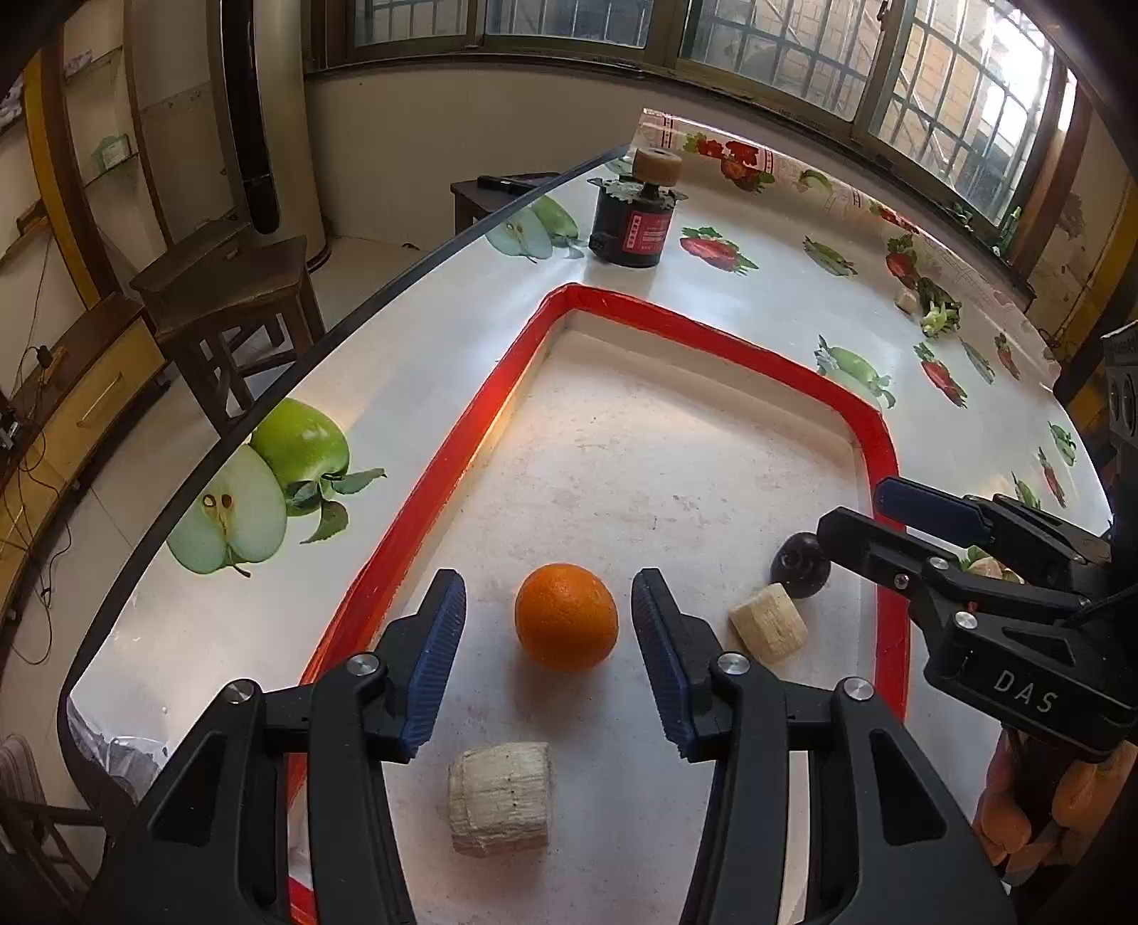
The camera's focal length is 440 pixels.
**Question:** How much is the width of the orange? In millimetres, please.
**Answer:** About 32 mm.

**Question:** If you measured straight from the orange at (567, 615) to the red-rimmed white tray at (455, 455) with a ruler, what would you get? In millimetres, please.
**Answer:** roughly 73 mm

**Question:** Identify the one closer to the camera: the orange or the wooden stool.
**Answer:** Going with the orange.

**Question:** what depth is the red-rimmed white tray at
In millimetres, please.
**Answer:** About 161 mm from the camera.

